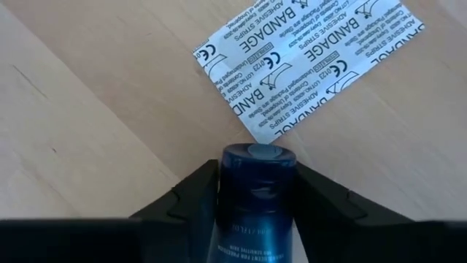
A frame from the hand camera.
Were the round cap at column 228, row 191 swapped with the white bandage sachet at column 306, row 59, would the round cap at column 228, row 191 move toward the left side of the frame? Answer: no
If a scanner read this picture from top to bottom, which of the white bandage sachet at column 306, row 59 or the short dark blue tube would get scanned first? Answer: the white bandage sachet
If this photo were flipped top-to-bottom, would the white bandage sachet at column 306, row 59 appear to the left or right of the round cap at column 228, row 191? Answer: right
